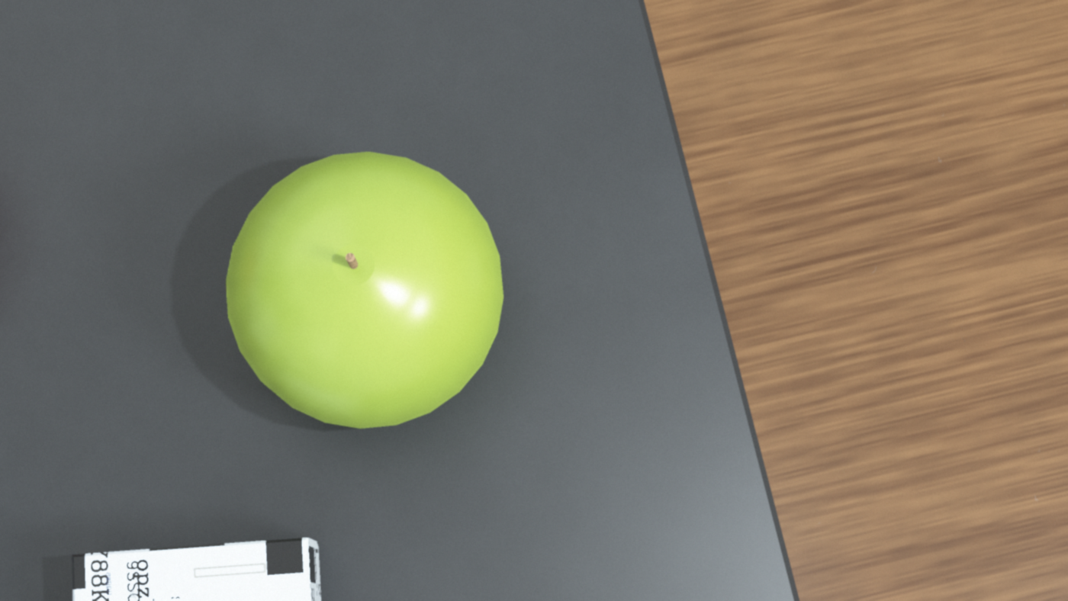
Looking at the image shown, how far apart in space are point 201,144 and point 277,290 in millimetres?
98

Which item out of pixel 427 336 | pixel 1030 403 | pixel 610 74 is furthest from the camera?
pixel 1030 403

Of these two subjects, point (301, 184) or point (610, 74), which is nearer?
point (301, 184)

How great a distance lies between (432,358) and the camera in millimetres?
524

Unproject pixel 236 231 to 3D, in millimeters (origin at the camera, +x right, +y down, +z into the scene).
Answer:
(-94, -22, 593)

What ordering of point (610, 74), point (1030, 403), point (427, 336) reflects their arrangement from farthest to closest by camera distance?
point (1030, 403), point (610, 74), point (427, 336)

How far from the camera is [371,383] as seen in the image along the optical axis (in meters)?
0.522

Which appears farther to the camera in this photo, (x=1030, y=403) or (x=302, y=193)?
(x=1030, y=403)

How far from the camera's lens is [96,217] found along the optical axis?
594 mm

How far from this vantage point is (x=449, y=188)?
54.0cm

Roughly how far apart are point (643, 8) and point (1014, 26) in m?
0.929

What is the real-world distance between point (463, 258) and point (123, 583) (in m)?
0.139

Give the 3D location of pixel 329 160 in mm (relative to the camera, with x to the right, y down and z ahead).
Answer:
(-59, -40, 539)

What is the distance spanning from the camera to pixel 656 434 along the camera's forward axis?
582 mm

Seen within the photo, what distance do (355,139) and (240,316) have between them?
0.091 meters

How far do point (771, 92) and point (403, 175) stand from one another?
37.68 inches

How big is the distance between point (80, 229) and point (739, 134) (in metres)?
0.913

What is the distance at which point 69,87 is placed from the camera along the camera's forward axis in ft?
1.974

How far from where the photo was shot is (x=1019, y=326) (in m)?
1.422

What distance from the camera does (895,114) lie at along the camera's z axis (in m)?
1.452

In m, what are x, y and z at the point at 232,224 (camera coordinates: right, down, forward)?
(-0.095, -0.024, 0.594)

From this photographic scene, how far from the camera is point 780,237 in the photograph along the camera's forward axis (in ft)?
4.706
